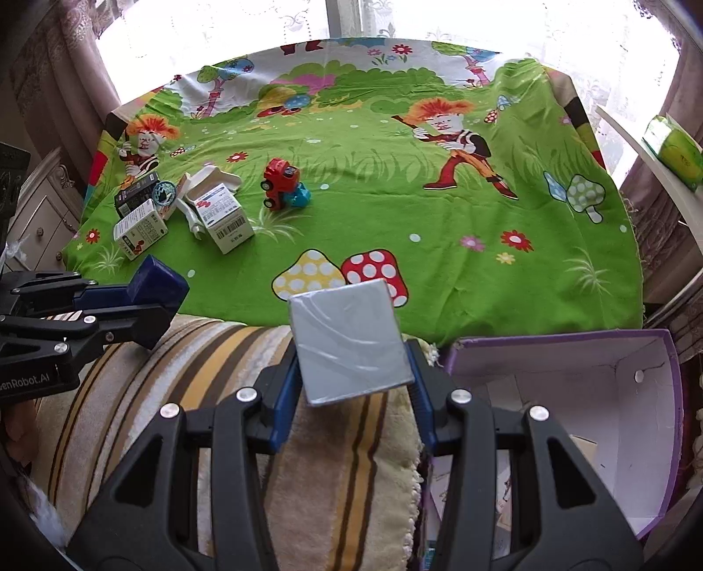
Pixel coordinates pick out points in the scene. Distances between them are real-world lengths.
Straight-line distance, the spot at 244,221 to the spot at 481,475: 259 mm.
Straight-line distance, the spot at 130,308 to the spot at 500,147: 427 mm.
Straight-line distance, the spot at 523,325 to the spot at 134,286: 267 mm.
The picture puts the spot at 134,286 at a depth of 112 mm.
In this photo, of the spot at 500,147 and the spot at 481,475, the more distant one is the spot at 500,147.
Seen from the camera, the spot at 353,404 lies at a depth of 118 mm.
